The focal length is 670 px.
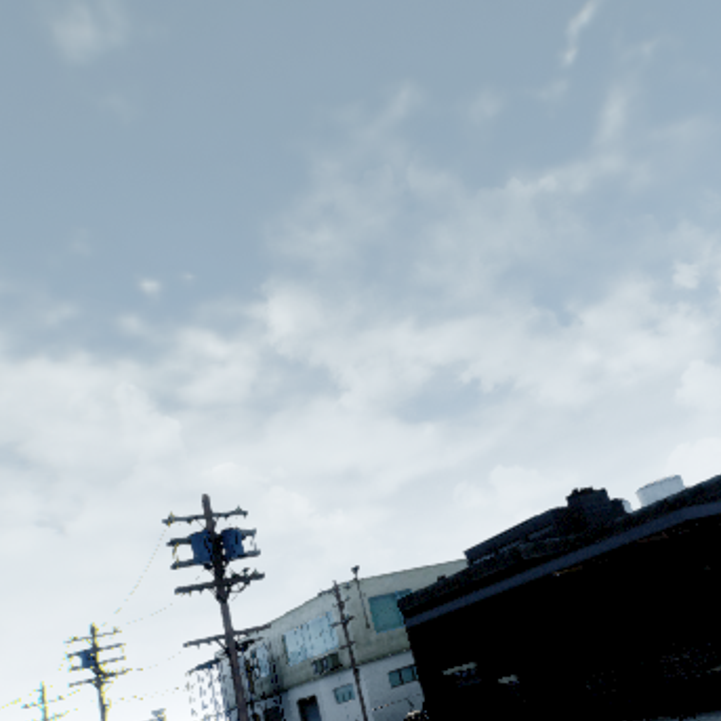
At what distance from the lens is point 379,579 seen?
1725 inches

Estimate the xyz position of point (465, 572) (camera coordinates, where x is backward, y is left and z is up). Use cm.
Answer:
(-2849, -479, -968)

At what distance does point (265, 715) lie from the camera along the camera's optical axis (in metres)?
53.1

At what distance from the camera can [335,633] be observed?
143 feet

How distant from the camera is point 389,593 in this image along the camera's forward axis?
43.8m

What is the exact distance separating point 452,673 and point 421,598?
3.80 m

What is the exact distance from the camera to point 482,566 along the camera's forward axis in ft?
90.4

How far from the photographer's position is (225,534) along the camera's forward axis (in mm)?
18756

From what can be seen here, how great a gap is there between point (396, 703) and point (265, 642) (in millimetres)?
15575

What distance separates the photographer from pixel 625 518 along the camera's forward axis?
2580 centimetres

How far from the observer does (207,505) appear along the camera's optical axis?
19445mm

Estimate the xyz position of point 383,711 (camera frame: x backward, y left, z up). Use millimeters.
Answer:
(-39497, -1591, -22033)

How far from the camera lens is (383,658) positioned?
135 ft

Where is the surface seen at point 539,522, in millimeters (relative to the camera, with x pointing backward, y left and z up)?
(-29302, -8346, -7722)
